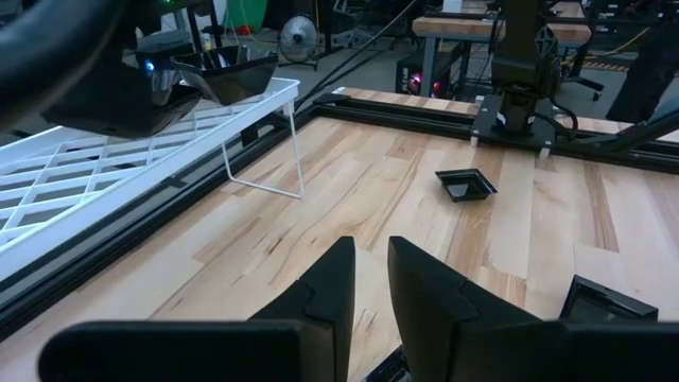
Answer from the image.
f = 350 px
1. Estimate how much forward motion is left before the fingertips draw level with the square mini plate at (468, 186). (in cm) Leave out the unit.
33.9
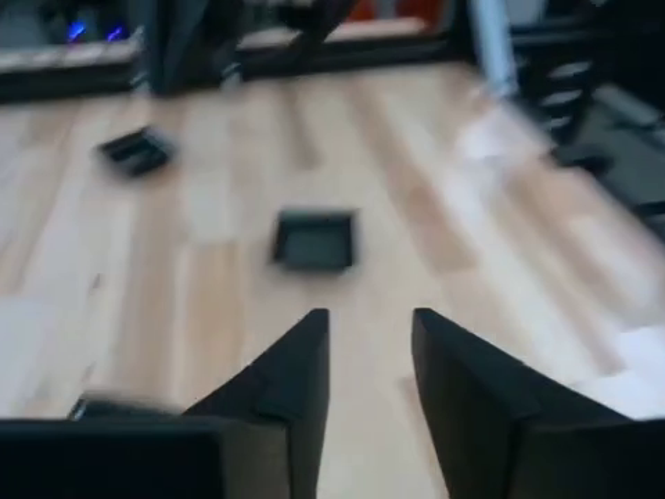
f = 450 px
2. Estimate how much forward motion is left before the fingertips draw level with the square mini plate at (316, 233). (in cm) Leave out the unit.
23.9
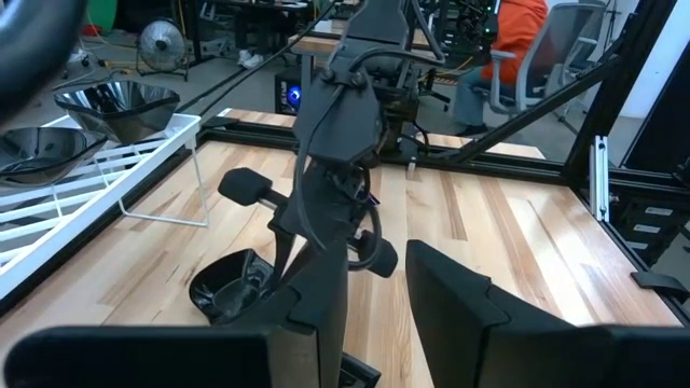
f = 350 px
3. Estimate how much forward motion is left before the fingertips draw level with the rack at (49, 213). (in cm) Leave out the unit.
14.3
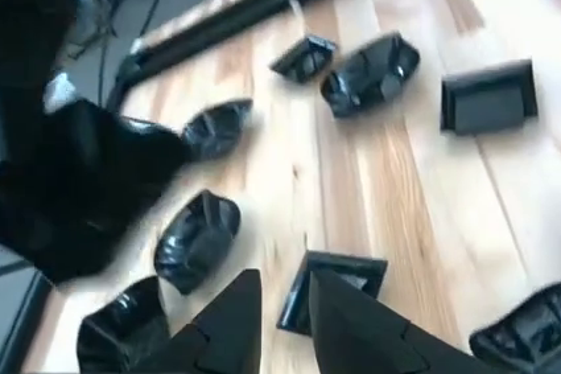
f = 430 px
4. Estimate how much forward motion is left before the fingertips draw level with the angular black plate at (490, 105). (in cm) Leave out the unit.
23.3
